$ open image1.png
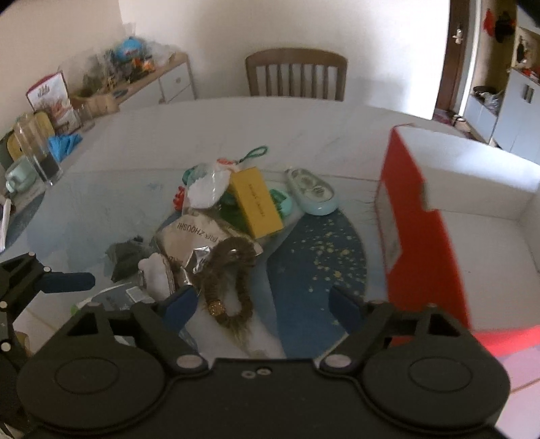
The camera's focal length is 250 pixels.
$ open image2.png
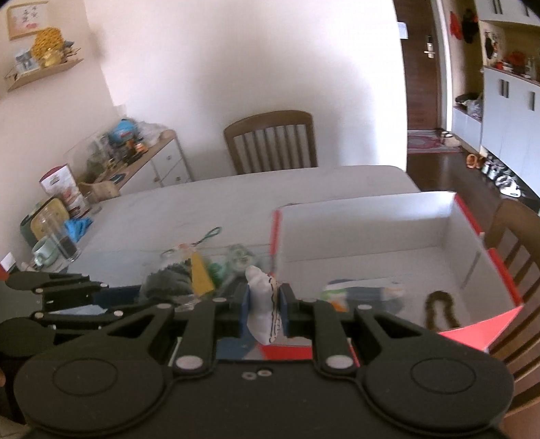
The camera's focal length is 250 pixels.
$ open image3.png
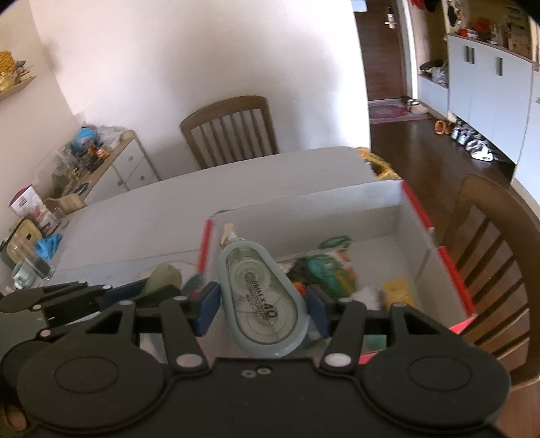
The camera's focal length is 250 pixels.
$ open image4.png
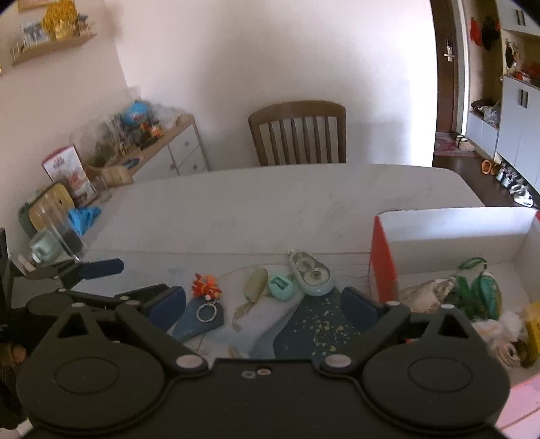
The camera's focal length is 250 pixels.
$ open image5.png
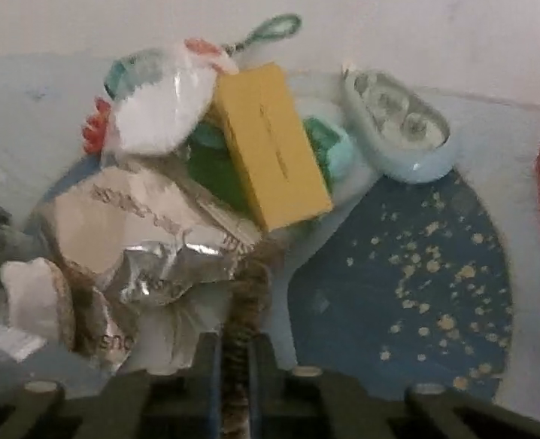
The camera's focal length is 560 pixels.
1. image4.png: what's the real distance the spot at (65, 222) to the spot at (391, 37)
about 1403 mm
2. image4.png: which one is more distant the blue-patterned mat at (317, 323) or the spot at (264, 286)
the spot at (264, 286)
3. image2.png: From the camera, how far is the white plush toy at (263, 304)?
about 132 mm
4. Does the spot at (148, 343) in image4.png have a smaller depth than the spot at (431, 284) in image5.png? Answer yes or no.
yes
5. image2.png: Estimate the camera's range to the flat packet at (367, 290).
about 272 mm
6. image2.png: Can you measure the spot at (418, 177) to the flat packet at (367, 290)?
about 2048 mm
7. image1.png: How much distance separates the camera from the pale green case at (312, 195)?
about 292 mm
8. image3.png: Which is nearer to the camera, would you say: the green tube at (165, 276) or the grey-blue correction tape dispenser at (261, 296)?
the grey-blue correction tape dispenser
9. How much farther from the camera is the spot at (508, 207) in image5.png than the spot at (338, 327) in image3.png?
195 mm
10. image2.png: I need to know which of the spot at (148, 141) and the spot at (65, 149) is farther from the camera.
the spot at (148, 141)
